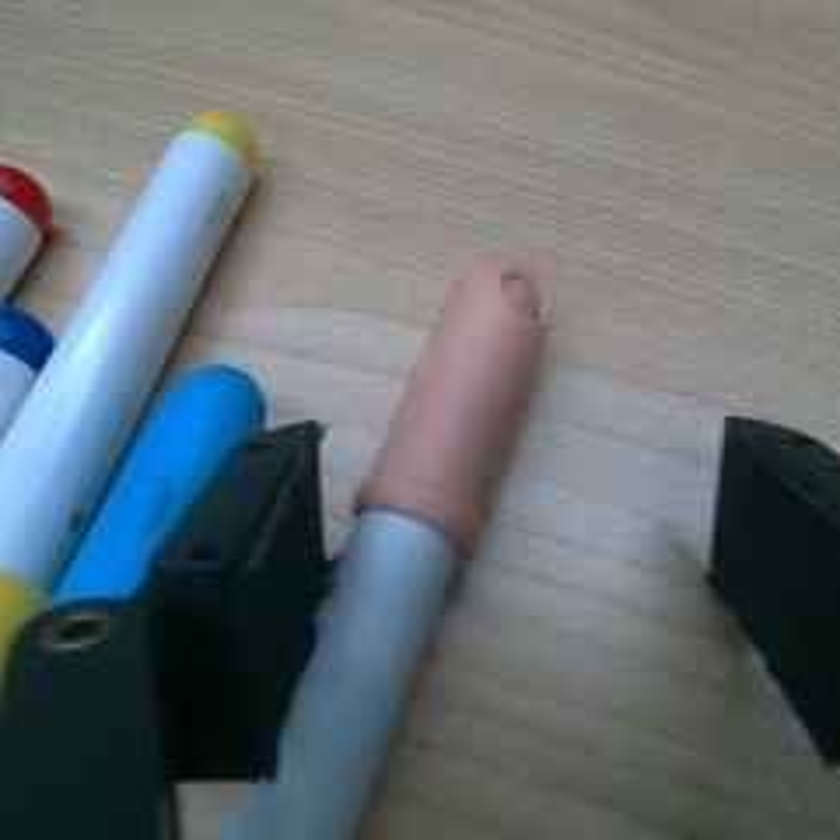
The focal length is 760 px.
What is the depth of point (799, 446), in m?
0.08
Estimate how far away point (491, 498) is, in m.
0.12
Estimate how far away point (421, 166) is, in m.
0.15
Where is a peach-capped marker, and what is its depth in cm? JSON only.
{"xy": [439, 463], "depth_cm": 10.3}
